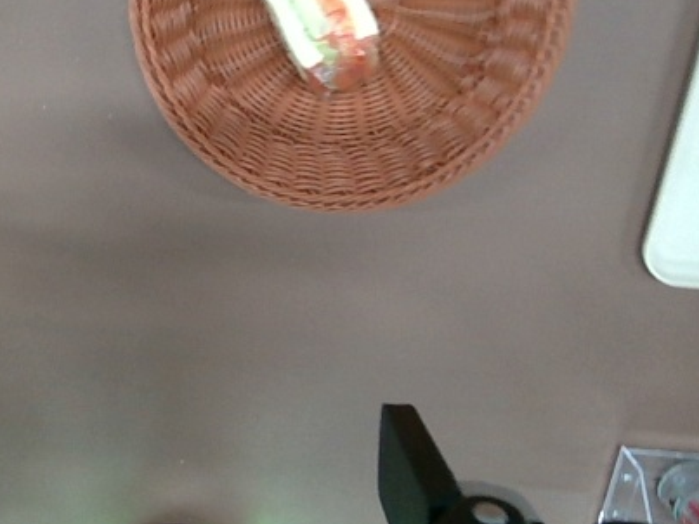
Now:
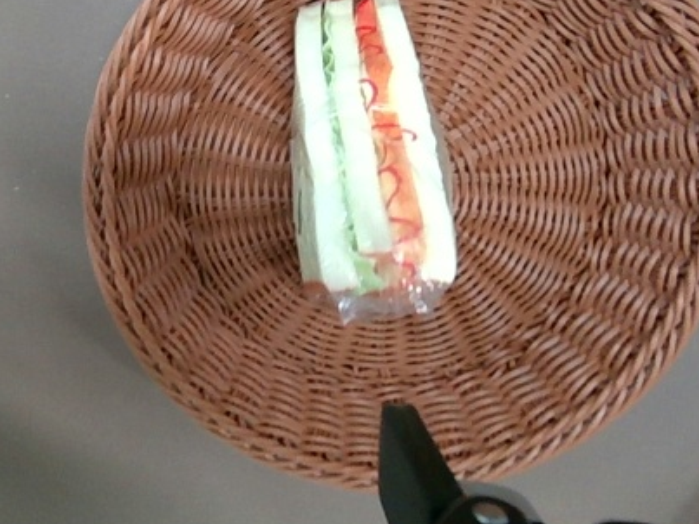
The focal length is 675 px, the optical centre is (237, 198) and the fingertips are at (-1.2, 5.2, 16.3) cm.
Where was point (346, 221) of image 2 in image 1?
[303, 27]
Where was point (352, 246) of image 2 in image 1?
[310, 38]
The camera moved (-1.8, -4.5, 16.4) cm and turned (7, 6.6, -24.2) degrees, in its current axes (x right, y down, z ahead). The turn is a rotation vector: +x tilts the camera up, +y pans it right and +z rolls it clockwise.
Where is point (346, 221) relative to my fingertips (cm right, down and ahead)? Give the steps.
Match in image 1: (303, 27)
Lens distortion: small
Without the rotation = (303, 27) rotated by (-7, -6.6, 24.2) degrees = (272, 136)
Disparity in y = 136 - 221 = -85 px
Pixels from centre = 136 - 198 = -62 px
Depth = (focal length × move down - pixels from centre × move ahead) / disparity = (675 × (-4.5) - (-62) × 16.4) / (-85) = (-3037.5 - (-1016.8)) / (-85) = -2020.7 / (-85) = 23.8 cm
Right of the camera = (x - centre x) × depth / focal length = (346 - 237) × 23.8 / 675 = 3.8 cm
Down from the camera = (y - centre y) × depth / focal length = (221 - 198) × 23.8 / 675 = 0.8 cm
Offset = (right, down, depth) - fingertips = (3.8, 0.8, 23.8) - (-1.2, 5.2, 16.3) = (5.0, -4.4, 7.5) cm
Between the fingers? no
